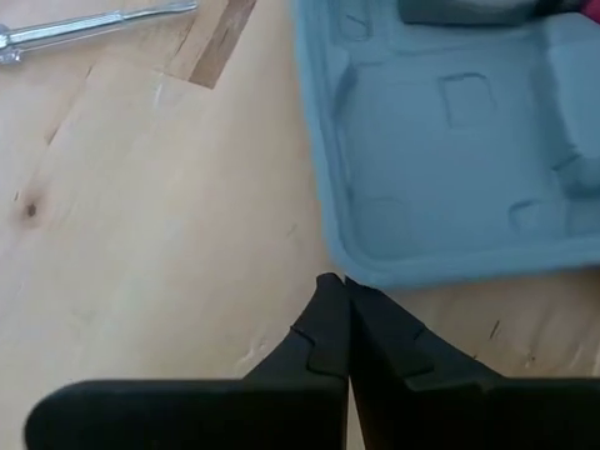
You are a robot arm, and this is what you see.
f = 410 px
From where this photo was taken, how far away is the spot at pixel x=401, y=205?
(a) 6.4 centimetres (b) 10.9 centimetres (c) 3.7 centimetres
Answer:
b
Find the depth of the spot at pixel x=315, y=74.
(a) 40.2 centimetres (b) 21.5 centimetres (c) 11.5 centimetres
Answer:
c
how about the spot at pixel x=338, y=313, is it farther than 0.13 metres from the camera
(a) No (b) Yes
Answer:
a
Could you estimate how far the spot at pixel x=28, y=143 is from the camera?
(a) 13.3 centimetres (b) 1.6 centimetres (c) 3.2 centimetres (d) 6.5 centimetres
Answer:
a
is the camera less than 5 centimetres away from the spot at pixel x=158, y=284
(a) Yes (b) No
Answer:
b
